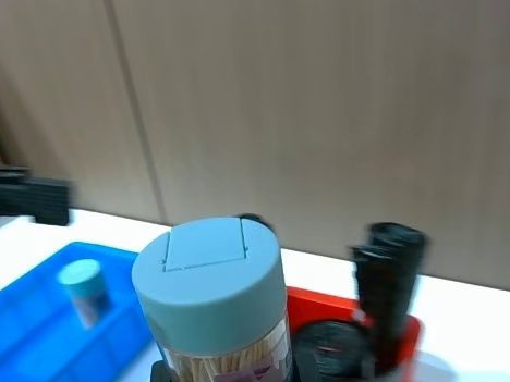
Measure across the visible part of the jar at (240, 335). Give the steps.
Real span ≈ 4.0 cm
Edges: (159, 349), (288, 327)
Apparent span = √((288 − 159)² + (349 − 327)²) = 131 px
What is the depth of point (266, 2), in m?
0.47
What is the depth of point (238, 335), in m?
0.12
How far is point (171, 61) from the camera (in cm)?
56.9
